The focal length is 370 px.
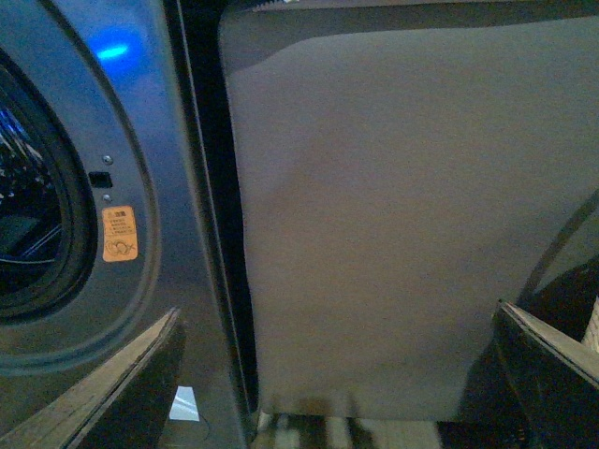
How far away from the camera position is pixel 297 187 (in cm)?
34.0

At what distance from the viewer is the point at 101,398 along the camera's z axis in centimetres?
6.5

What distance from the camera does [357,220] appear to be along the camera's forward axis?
0.353 m

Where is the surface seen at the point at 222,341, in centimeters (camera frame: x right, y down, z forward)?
(-9.1, 13.2, 43.5)

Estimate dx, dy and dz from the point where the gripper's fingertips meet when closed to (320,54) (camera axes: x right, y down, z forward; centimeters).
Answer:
(0.8, -15.3, 17.7)

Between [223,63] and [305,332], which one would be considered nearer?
[223,63]

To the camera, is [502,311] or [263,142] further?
[263,142]

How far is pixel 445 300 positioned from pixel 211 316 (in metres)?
0.259

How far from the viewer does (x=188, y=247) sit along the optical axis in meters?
0.362

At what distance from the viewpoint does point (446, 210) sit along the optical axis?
0.343m

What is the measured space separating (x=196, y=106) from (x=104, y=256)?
0.629 feet

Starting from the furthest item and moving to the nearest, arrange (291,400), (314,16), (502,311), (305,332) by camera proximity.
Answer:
(291,400) > (305,332) > (314,16) > (502,311)

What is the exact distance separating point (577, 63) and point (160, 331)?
13.24 inches

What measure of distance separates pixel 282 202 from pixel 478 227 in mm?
187

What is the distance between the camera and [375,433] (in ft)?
1.855

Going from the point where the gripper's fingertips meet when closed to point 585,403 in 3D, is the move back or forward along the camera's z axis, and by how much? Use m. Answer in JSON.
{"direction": "back", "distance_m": 0.030}

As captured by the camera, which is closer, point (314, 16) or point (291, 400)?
point (314, 16)

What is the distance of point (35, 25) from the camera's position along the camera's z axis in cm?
26.5

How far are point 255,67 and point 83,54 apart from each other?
4.98 inches

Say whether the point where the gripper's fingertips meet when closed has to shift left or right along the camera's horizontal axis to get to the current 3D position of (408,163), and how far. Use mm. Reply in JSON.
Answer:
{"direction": "right", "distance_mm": 85}

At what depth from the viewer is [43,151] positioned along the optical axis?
12.93 inches

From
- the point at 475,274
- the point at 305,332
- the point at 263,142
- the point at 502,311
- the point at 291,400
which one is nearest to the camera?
the point at 502,311

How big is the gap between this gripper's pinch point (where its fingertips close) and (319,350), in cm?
38.7

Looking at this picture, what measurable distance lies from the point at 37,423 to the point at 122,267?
14.01 inches

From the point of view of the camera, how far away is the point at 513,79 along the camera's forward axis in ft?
0.918

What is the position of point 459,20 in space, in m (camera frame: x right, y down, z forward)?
(0.113, -0.148, 0.261)

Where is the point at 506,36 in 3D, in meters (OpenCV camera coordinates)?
(0.149, -0.139, 0.265)
